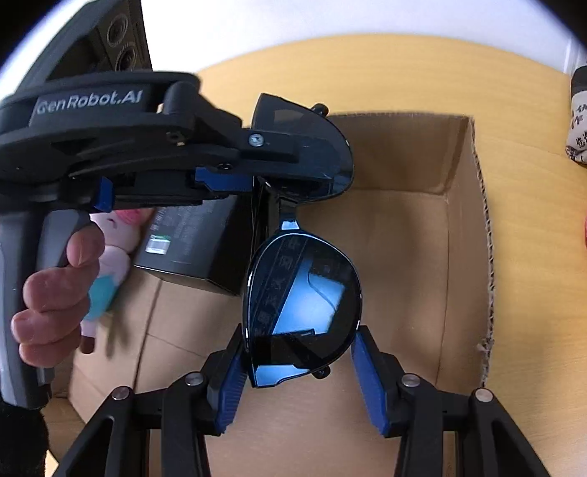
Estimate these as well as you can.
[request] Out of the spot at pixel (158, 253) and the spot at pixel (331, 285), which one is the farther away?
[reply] the spot at pixel (158, 253)
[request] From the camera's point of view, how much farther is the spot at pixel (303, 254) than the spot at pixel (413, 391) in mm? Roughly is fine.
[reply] 49 mm
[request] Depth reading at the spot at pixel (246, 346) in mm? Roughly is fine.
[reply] 97 mm
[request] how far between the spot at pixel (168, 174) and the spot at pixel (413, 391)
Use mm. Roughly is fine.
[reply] 147 mm
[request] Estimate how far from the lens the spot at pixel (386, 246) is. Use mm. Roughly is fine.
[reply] 188 mm
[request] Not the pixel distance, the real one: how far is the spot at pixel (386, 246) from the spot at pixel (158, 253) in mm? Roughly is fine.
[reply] 189 mm
